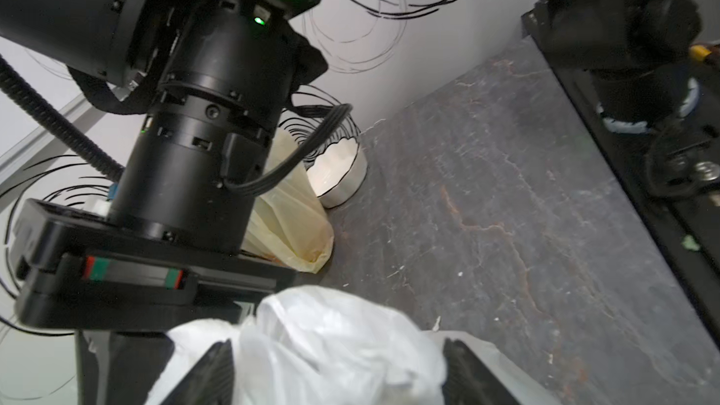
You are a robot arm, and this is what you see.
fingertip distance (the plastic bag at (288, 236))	38.4 cm
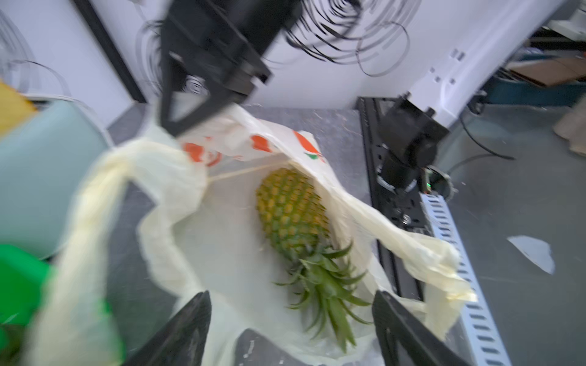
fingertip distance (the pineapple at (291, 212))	18.5 cm
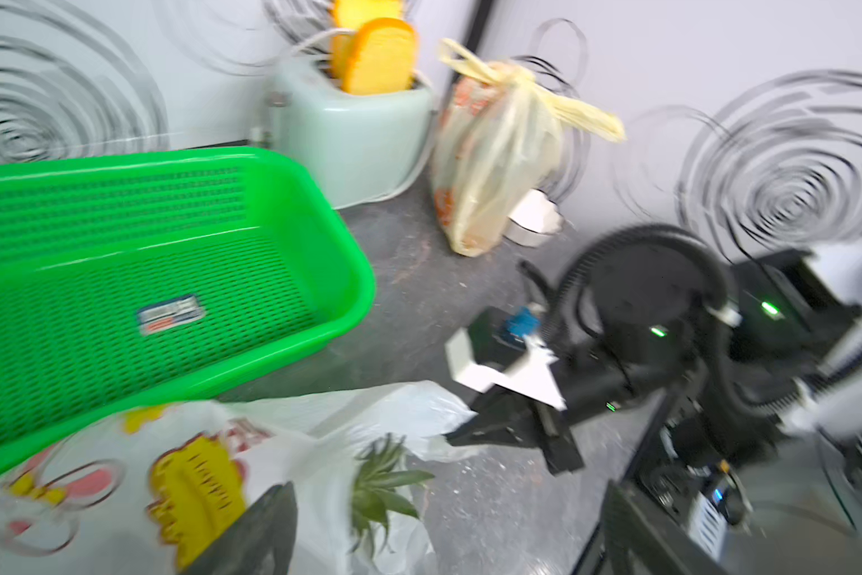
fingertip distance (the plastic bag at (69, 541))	22.0 cm
